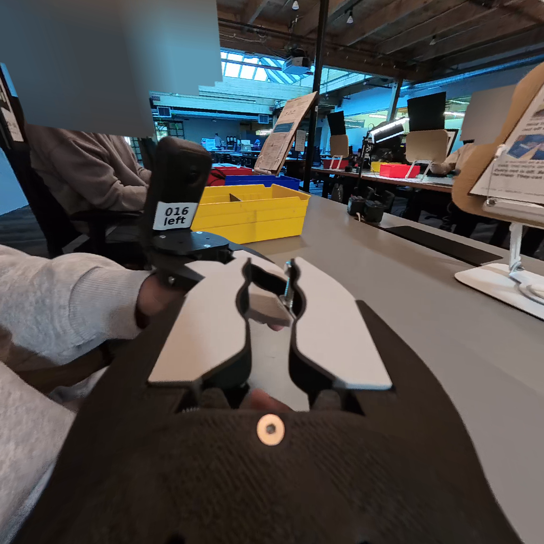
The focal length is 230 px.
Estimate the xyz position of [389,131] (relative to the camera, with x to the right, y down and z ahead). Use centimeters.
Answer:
(103.2, -123.5, 200.0)

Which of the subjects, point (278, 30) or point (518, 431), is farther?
point (278, 30)

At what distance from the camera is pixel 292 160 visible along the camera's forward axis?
166.71 inches

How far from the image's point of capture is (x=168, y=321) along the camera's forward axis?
83 mm

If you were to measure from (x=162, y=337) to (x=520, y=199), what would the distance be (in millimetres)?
465

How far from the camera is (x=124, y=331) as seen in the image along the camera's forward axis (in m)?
0.224

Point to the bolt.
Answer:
(289,284)

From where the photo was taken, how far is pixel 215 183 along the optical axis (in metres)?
1.263

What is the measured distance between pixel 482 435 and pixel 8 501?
13.09 inches

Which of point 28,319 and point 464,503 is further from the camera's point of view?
point 28,319

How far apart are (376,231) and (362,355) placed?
2.167ft

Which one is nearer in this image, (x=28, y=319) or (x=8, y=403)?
(x=8, y=403)

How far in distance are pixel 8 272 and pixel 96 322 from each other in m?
0.101

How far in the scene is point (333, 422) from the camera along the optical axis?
2.04 inches

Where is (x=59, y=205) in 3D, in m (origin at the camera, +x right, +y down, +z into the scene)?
(-0.790, -0.248, 0.847)

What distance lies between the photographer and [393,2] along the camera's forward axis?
4.290 meters

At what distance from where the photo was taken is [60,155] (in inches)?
28.21

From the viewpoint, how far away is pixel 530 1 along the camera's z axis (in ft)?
12.751
